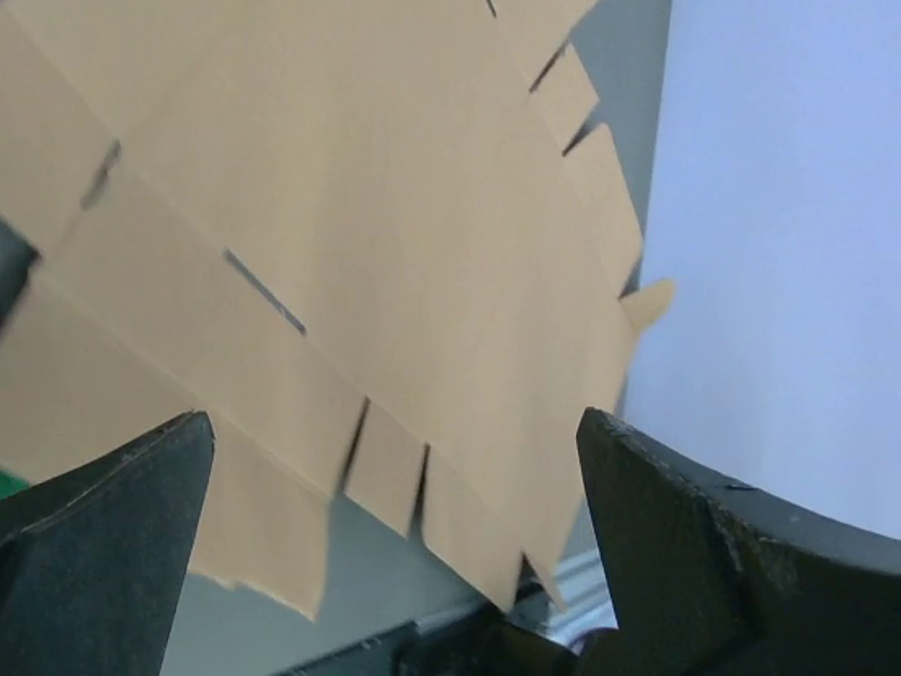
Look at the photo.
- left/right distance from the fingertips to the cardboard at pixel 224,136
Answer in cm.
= left by 7.3
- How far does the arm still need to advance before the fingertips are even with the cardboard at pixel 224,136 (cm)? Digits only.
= 16.1
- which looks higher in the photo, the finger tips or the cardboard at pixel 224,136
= the cardboard at pixel 224,136
